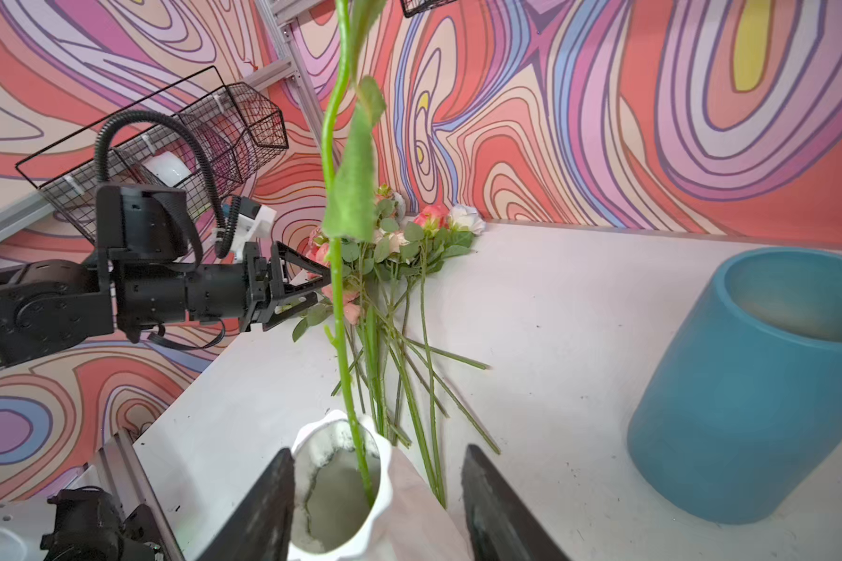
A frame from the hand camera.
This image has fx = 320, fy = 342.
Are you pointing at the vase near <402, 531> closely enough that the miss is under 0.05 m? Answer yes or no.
No
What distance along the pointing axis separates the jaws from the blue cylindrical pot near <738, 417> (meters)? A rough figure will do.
0.08
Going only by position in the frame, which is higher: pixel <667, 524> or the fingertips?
The fingertips
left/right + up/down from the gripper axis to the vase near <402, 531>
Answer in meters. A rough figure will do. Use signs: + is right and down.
+0.01, +0.10
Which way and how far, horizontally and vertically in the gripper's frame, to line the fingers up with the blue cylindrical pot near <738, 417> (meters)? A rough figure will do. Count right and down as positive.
+0.22, +0.07
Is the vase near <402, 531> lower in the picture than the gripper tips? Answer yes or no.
Yes
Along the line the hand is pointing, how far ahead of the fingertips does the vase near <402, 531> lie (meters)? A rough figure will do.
0.03
